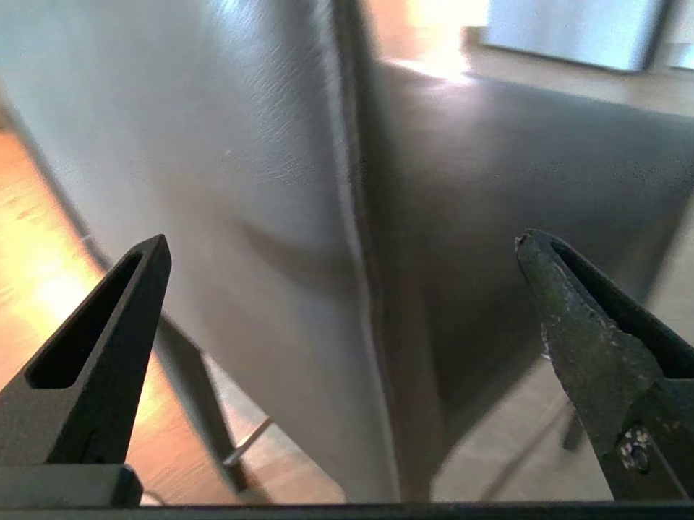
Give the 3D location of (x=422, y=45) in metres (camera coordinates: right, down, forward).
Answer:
(0.342, -0.981, 2.158)

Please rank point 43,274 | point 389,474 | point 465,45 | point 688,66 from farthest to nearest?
point 465,45 > point 688,66 > point 43,274 > point 389,474

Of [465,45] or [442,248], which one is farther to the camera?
[465,45]

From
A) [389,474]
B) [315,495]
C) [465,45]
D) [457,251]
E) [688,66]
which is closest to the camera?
[389,474]

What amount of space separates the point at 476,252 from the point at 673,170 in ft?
0.59

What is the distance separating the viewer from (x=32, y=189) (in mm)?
1535

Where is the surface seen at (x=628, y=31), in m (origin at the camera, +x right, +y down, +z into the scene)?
(0.920, -0.751, 1.585)

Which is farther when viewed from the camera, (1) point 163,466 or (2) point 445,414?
(1) point 163,466

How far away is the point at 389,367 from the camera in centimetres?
17.3

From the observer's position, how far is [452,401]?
246 mm

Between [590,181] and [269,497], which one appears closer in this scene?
[590,181]

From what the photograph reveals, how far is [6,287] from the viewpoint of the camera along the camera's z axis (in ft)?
3.84

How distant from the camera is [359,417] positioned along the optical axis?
0.673 ft

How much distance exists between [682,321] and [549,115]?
722 millimetres

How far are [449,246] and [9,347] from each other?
112.5 cm

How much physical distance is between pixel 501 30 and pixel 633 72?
53.9 centimetres

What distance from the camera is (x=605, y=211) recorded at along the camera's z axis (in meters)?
0.33

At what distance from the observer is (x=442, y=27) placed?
2.31m

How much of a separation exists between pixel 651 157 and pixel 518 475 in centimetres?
55.3

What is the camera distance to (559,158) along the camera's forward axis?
373mm

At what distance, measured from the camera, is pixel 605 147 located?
1.239ft

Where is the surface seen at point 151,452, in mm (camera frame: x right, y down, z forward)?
(-351, 345, 805)

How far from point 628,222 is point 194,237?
28.4 cm
